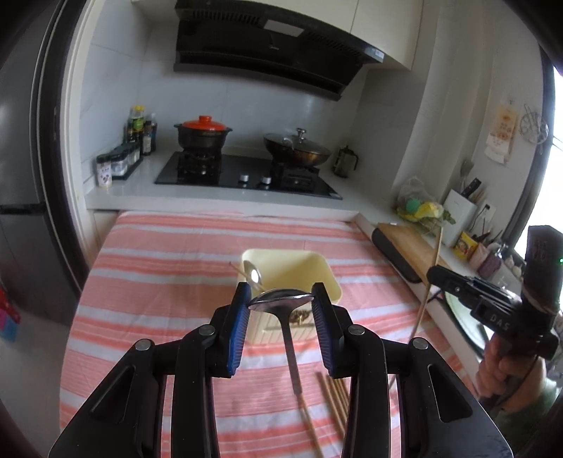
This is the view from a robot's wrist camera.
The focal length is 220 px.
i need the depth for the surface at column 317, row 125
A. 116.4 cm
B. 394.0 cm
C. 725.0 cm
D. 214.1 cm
A. 116.4 cm
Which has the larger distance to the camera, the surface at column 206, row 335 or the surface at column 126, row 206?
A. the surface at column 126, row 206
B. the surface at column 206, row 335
A. the surface at column 126, row 206
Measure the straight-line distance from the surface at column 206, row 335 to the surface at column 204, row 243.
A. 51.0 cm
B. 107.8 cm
A. 51.0 cm
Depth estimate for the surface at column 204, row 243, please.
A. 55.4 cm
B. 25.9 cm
A. 55.4 cm
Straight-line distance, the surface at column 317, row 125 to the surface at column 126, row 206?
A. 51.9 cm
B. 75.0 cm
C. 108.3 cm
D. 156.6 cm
C. 108.3 cm
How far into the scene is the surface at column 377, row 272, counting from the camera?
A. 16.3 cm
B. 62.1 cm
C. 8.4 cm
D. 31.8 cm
B. 62.1 cm
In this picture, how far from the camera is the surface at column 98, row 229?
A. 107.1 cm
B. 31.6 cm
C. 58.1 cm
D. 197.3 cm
C. 58.1 cm
